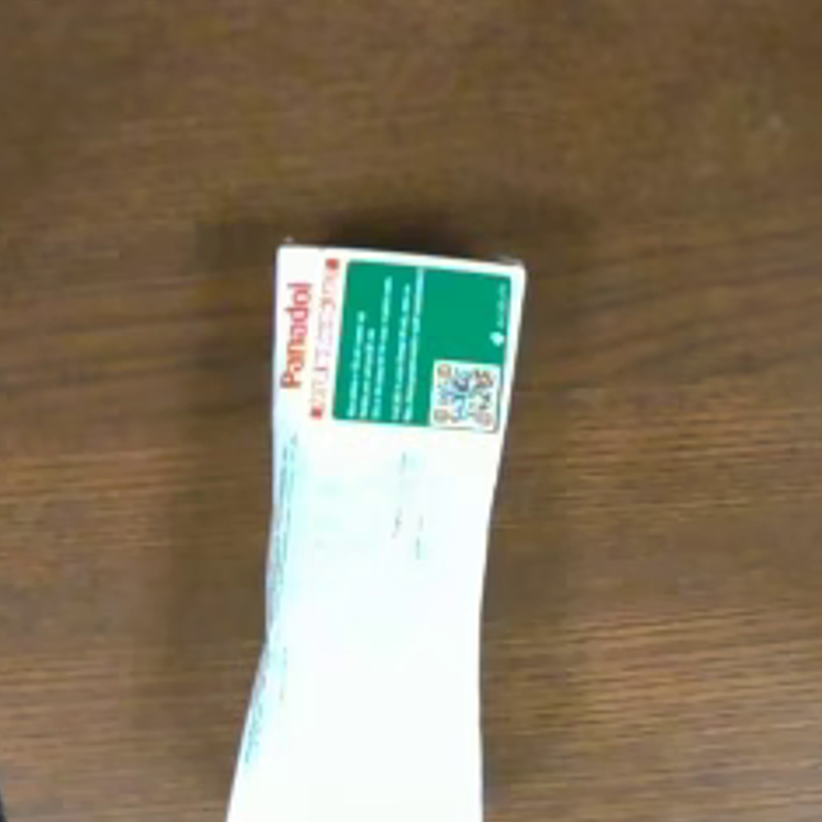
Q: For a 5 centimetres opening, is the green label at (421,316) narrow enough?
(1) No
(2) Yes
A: 2
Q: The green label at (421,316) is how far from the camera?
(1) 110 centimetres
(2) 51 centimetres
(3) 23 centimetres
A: 3
